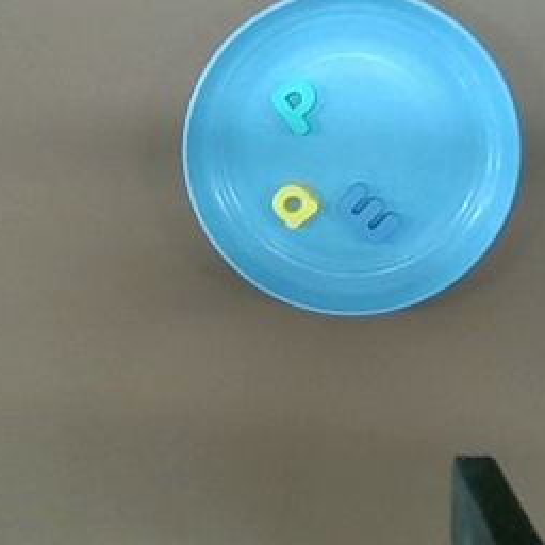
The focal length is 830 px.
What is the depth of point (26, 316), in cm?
55.9
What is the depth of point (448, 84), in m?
0.489
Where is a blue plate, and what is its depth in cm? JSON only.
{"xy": [354, 147], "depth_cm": 50.4}
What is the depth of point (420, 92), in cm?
49.3
